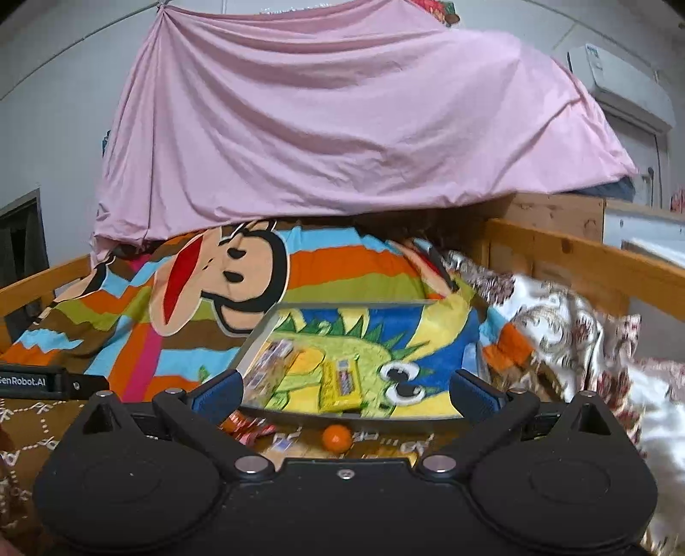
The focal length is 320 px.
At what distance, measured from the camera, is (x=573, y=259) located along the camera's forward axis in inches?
16.17

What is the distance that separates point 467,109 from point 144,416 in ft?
2.50

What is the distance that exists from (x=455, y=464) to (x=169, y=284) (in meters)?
0.66

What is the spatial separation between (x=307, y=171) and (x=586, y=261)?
0.62 metres

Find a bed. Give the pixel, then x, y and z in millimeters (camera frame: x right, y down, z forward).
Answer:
[570,261], at (357, -53, 421)

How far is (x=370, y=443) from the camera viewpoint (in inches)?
12.76

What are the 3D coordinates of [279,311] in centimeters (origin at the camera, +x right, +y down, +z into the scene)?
(-12.5, 3.0, 58.4)

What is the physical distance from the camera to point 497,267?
708 millimetres

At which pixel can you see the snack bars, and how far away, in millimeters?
(341, 383), 409 millimeters

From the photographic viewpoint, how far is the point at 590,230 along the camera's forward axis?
1.300 ft

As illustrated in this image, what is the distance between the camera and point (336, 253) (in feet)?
2.15

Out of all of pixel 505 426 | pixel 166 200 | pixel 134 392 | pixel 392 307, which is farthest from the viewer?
pixel 166 200

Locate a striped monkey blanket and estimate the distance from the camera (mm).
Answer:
(343, 265), 635 mm

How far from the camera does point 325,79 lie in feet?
2.19

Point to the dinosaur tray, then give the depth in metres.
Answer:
(437, 342), 0.475 metres

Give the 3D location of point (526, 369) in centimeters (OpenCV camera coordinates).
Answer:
(22.0, 9.1, 34.0)

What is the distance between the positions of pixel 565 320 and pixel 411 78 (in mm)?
611

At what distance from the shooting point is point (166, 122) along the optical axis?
2.623 feet

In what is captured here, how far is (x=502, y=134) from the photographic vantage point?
0.59 meters

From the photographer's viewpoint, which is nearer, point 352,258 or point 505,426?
point 505,426

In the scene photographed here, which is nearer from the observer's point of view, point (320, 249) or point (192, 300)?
point (192, 300)
